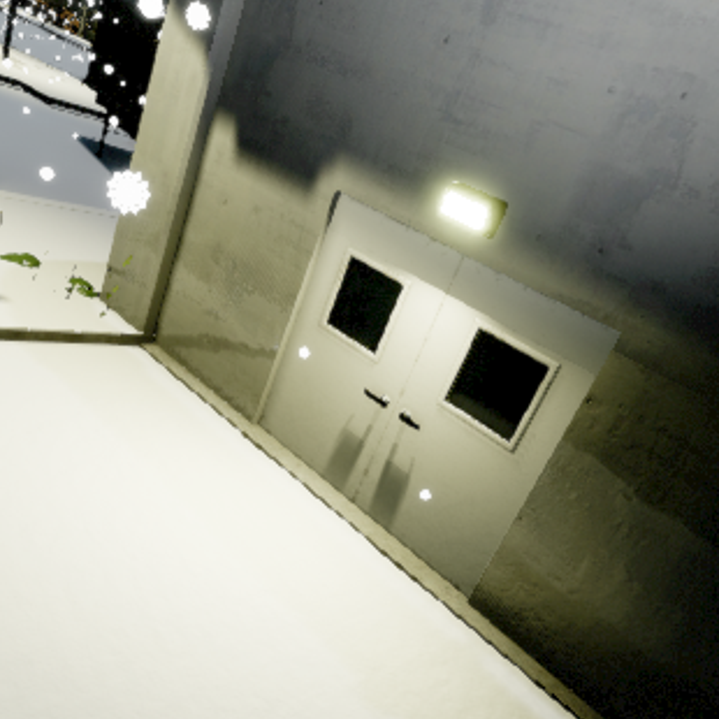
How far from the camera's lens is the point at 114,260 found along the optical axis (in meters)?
9.10

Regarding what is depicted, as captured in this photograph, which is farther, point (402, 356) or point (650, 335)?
point (402, 356)

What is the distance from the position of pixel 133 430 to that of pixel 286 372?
5.53 feet

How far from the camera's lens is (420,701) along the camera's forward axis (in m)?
4.78

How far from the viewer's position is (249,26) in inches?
313

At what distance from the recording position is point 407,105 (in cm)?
671

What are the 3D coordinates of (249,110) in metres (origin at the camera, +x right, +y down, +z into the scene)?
(-1.15, -2.45, 7.93)

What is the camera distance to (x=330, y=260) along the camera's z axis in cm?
731

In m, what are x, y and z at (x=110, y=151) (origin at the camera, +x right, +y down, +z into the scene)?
(-7.14, -5.73, 21.76)

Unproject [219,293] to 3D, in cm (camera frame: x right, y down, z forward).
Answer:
(-155, -67, 819)

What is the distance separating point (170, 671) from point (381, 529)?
296 centimetres

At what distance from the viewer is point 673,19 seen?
5397 mm

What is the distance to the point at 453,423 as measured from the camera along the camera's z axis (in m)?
6.39

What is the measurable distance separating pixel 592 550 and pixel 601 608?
0.43 metres

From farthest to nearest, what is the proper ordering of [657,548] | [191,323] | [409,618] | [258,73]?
[191,323]
[258,73]
[409,618]
[657,548]

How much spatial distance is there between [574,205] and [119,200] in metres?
3.59

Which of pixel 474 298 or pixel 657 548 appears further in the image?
pixel 474 298

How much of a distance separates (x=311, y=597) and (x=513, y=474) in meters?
1.91

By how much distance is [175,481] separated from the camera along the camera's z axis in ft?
20.4

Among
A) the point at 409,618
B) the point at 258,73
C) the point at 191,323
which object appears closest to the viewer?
the point at 409,618

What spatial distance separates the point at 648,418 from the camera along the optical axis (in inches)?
210

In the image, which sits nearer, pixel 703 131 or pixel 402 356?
pixel 703 131

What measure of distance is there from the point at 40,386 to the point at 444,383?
3.78 m
